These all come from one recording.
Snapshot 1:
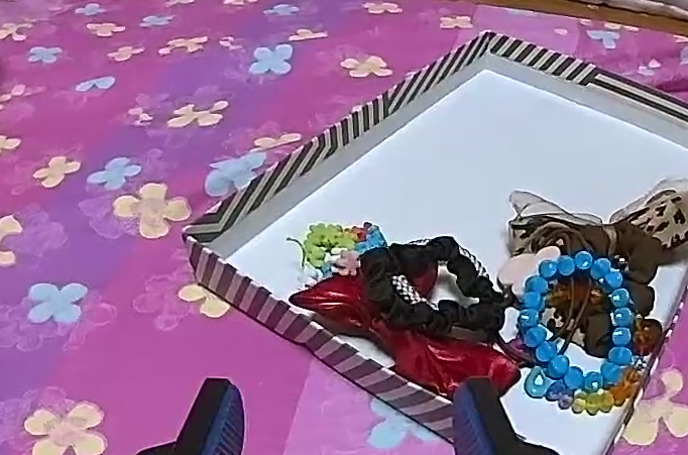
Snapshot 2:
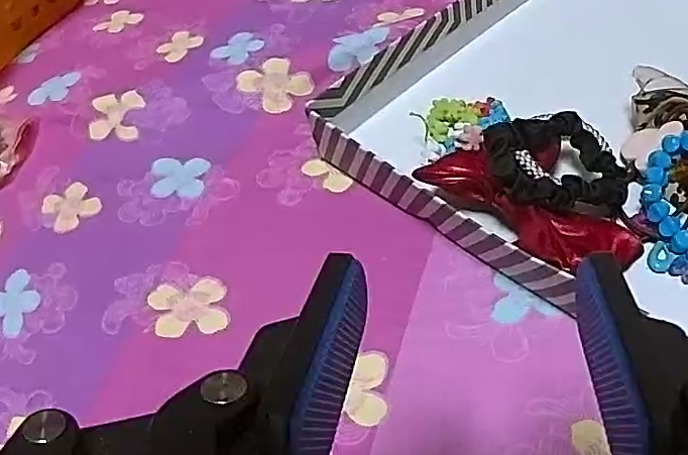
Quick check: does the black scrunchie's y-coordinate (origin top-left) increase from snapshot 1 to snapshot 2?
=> no
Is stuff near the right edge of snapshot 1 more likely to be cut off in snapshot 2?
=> yes
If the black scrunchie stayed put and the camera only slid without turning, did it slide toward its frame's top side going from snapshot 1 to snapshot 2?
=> no
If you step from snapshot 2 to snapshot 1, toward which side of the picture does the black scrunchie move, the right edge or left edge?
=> left edge
